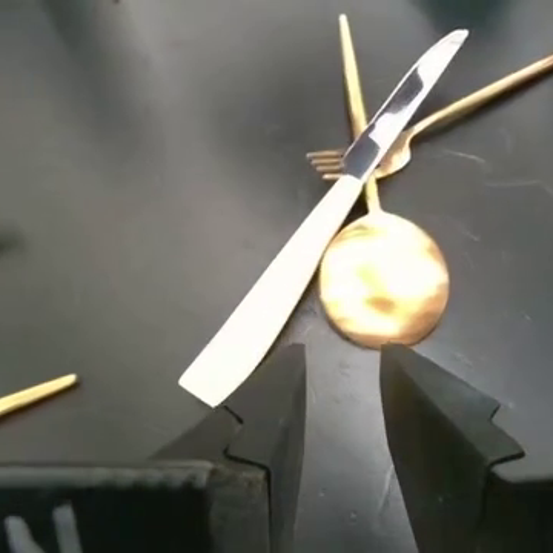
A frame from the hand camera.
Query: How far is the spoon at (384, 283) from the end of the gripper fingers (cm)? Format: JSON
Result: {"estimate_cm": 9.2}
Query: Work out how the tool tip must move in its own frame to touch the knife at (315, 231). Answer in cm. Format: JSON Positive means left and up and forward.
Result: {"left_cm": 0.6, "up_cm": 0.1, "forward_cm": 10.3}
